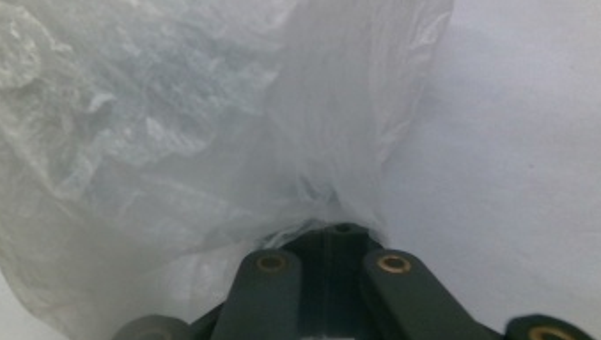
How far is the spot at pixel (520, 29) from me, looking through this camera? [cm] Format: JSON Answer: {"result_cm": 16.0}
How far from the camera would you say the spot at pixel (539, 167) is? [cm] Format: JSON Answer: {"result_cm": 12.8}
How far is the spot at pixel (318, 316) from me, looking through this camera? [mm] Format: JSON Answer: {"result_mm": 81}
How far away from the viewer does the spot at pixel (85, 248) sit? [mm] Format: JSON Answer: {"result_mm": 121}
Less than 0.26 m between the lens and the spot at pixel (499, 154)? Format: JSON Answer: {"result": true}
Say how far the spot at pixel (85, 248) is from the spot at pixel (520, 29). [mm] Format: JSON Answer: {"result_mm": 182}
